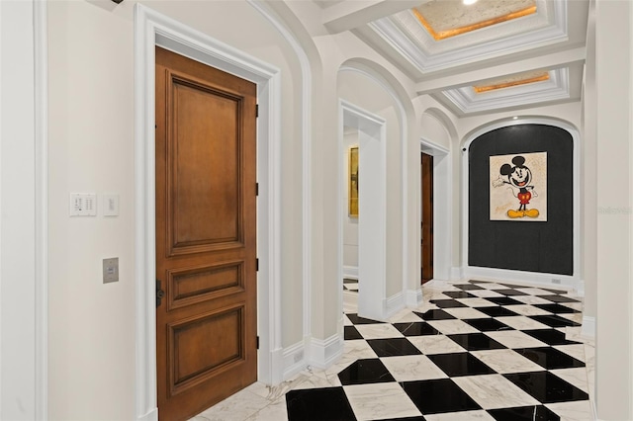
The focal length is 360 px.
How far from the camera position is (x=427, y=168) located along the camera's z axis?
658 centimetres

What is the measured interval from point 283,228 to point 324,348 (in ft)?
3.55

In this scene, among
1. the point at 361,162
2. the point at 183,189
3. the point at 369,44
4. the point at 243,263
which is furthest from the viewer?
the point at 361,162

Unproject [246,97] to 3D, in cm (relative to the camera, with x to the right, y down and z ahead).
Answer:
(-51, -83, 262)

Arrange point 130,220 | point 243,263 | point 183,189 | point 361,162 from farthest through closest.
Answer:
point 361,162 → point 243,263 → point 183,189 → point 130,220

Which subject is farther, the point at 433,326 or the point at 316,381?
the point at 433,326

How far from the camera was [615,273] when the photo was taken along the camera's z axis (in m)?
1.92

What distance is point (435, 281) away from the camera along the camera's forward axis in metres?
6.50

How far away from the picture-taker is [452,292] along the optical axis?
566 centimetres

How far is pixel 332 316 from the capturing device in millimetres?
3145

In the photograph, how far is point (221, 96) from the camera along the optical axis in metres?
2.44

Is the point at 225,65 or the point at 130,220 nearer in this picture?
the point at 130,220

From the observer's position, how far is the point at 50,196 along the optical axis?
1571 millimetres

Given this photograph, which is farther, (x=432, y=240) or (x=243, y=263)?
(x=432, y=240)

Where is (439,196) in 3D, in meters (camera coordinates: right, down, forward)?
(2.26, -0.26, 6.52)

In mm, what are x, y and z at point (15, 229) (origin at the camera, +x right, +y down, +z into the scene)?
(-1236, 79, 1458)

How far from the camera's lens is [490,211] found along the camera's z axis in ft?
21.7

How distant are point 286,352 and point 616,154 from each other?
98.0 inches

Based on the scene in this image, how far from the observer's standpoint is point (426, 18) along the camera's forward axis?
376 cm

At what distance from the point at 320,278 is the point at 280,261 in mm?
479

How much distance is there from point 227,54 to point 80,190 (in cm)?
127

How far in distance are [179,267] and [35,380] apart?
844mm

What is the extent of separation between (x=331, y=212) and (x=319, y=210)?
17 cm
